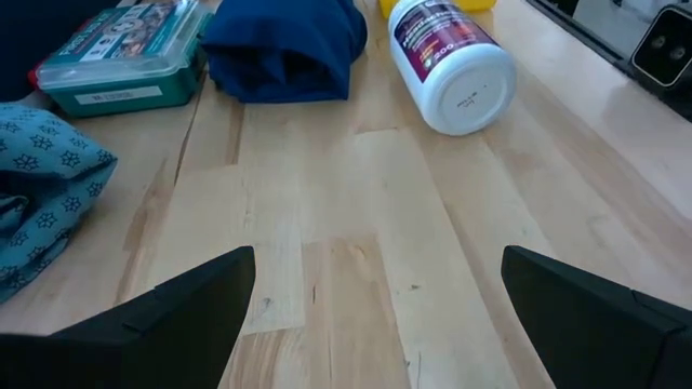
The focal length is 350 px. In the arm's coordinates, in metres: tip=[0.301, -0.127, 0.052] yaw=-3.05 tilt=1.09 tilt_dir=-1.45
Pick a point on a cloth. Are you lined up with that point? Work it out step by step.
Cloth: at (282, 44)
Spot straight below the gripper: (382, 341)
Error right in the picture: about -0.062 m
Error up in the picture: about 0.207 m
Picture right, in the arm's axes = (cos(yaw), sin(yaw)) = (cos(-3.05), sin(-3.05)) = (-0.996, -0.091)
Picture up, in the arm's axes = (-sin(yaw), cos(yaw)) = (0.091, -0.996)
Move = error right * picture right + error up * picture up = -0.062 * (-0.996, -0.091) + 0.207 * (0.091, -0.996) = (0.081, -0.201) m
Goal = tip + move = (0.301, -0.127) + (0.081, -0.201) = (0.382, -0.328) m
Distance to move = sqrt(0.081^2 + (-0.201)^2) = 0.217 m
Lined up (within 0.02 m)? 0.217 >= 0.02, so no
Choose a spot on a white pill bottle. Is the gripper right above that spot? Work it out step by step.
White pill bottle: at (457, 70)
Spot straight below the gripper: (382, 341)
Error right in the picture: about 0.055 m
Error up in the picture: about 0.140 m
Picture right, in the arm's axes = (cos(yaw), sin(yaw)) = (cos(-3.05), sin(-3.05)) = (-0.996, -0.091)
Picture up, in the arm's axes = (-sin(yaw), cos(yaw)) = (0.091, -0.996)
Move = error right * picture right + error up * picture up = 0.055 * (-0.996, -0.091) + 0.140 * (0.091, -0.996) = (-0.042, -0.144) m
Goal = tip + move = (0.301, -0.127) + (-0.042, -0.144) = (0.259, -0.271) m
Distance to move = sqrt((-0.042)^2 + (-0.144)^2) = 0.150 m
Lined up (within 0.02 m)? 0.150 >= 0.02, so no
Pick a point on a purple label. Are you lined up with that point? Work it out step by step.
Purple label: at (436, 30)
Spot straight below the gripper: (382, 341)
Error right in the picture: about 0.048 m
Error up in the picture: about 0.179 m
Picture right, in the arm's axes = (cos(yaw), sin(yaw)) = (cos(-3.05), sin(-3.05)) = (-0.996, -0.091)
Picture up, in the arm's axes = (-sin(yaw), cos(yaw)) = (0.091, -0.996)
Move = error right * picture right + error up * picture up = 0.048 * (-0.996, -0.091) + 0.179 * (0.091, -0.996) = (-0.032, -0.183) m
Goal = tip + move = (0.301, -0.127) + (-0.032, -0.183) = (0.269, -0.310) m
Distance to move = sqrt((-0.032)^2 + (-0.183)^2) = 0.186 m
Lined up (within 0.02 m)? 0.186 >= 0.02, so no
